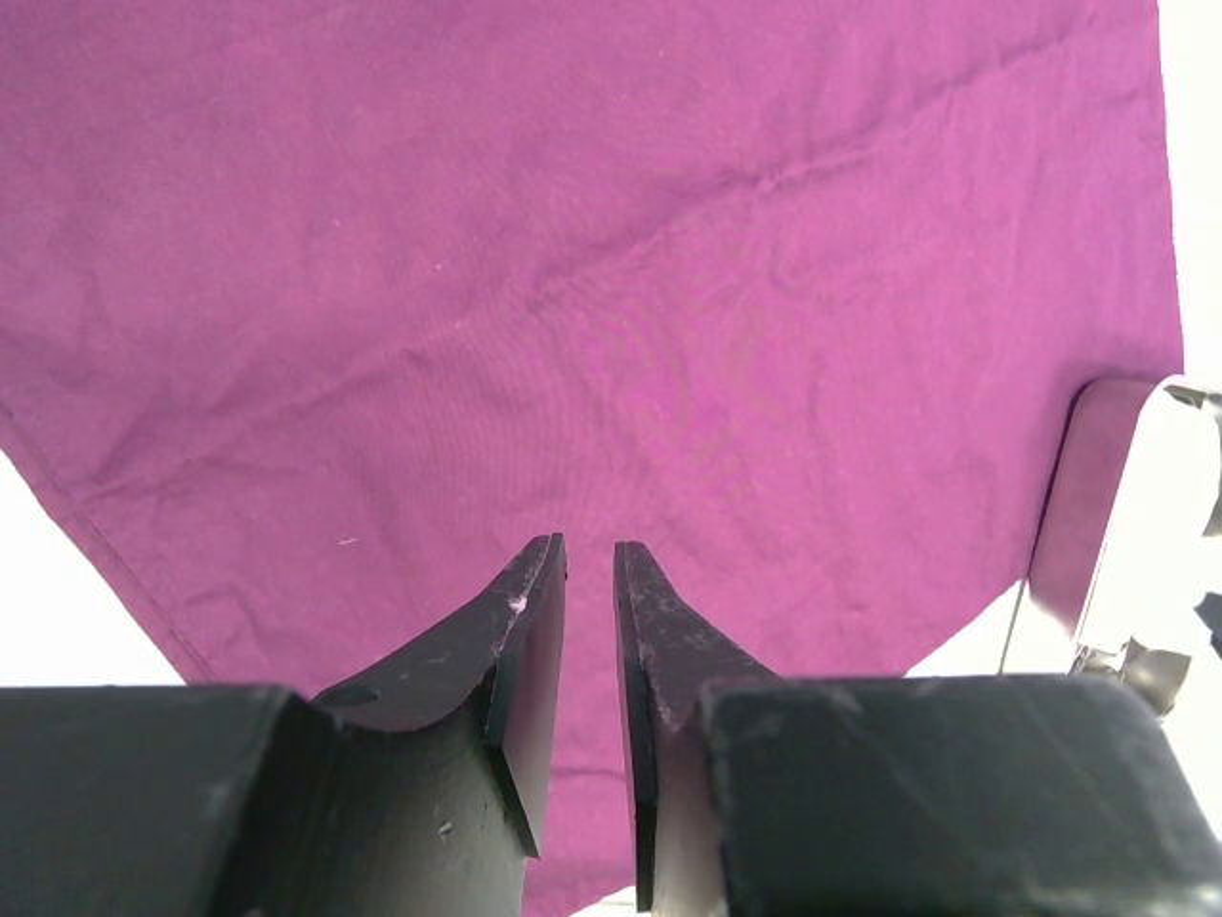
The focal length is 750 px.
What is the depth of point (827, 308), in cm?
37.4
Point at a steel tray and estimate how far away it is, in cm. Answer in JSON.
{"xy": [1079, 518], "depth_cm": 45.5}
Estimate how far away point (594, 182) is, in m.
0.312
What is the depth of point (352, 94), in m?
0.268
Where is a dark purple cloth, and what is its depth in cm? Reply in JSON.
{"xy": [575, 287], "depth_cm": 31.8}
